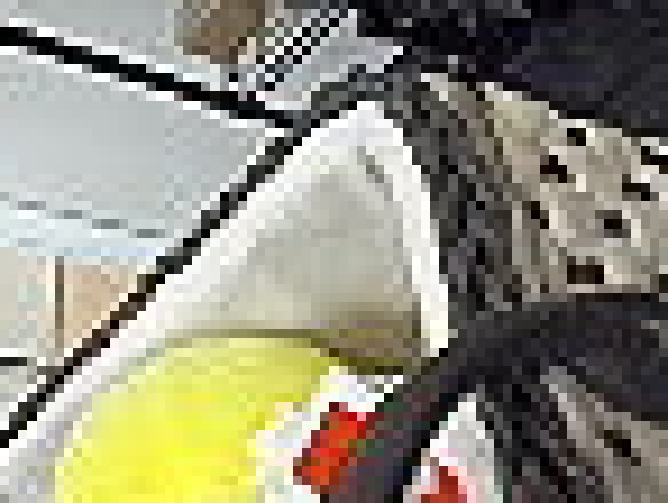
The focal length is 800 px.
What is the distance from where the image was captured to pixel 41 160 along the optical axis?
1.82 m

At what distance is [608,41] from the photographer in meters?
1.41

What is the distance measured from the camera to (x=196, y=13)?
114.7cm

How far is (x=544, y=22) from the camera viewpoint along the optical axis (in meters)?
1.20

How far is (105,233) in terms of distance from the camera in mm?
2120

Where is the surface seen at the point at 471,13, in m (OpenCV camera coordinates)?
(0.190, -0.342, 1.203)

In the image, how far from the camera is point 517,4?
1.16 meters

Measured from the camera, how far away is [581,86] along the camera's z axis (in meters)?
1.44

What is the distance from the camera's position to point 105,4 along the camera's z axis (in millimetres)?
1422

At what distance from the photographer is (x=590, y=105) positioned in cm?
141.6

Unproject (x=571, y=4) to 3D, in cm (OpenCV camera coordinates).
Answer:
(31.5, -33.7, 116.5)

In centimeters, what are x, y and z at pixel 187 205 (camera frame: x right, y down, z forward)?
(-38.6, -12.0, 207.0)
